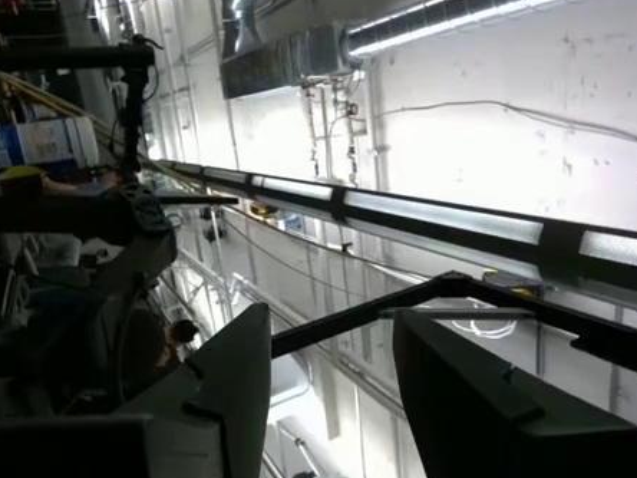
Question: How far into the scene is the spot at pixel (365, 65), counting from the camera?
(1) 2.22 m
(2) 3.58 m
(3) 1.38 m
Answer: 1

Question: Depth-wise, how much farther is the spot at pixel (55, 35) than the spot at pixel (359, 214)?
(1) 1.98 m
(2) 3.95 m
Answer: 1

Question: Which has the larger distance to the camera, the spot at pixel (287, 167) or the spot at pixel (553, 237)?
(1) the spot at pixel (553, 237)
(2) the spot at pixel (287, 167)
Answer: 2

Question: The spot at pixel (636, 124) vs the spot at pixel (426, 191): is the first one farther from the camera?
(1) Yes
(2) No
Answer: 2

